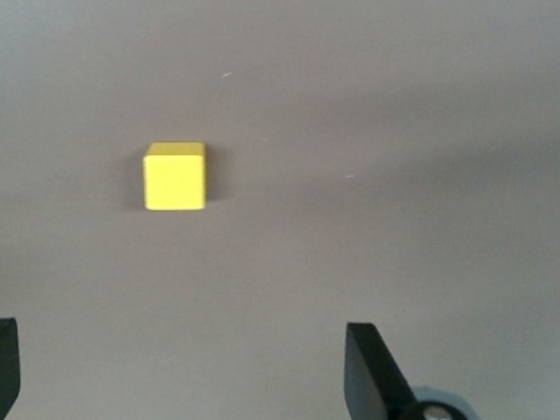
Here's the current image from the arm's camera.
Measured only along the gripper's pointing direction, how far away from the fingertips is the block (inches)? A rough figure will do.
12 in
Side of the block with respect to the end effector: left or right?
Left
